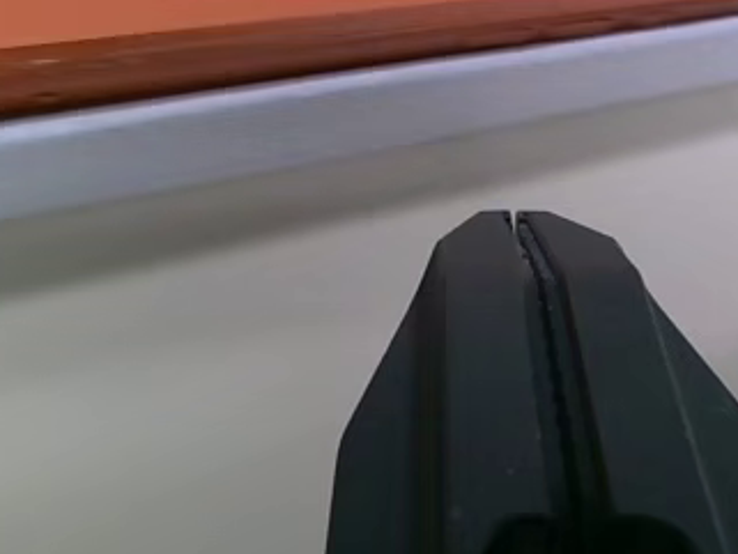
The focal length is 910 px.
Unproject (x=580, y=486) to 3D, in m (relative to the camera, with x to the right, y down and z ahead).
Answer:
(0.014, 0.014, 0.061)

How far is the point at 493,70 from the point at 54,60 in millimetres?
60

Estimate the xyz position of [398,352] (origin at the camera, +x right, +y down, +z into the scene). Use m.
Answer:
(0.003, 0.006, 0.074)

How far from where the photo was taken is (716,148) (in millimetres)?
159

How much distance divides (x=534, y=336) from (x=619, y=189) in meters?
0.083

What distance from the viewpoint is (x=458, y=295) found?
7.4 cm

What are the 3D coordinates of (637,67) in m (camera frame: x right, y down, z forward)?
(0.046, -0.036, 0.149)

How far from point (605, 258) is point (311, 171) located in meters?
0.061

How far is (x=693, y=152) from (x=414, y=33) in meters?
0.061

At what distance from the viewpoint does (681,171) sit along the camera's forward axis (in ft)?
0.507

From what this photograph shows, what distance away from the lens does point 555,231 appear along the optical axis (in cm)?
8.6

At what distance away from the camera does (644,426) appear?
0.209 feet

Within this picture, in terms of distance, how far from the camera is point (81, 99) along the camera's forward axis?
113mm

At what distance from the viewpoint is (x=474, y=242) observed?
83 mm

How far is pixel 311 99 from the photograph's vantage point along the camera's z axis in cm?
12.0

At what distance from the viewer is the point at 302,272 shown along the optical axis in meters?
0.125

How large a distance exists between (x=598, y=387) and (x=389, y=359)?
0.056ft

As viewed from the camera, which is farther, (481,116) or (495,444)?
(481,116)

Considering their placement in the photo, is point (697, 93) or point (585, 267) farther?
point (697, 93)

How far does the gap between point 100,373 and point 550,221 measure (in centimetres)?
5.9

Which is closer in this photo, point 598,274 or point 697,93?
point 598,274
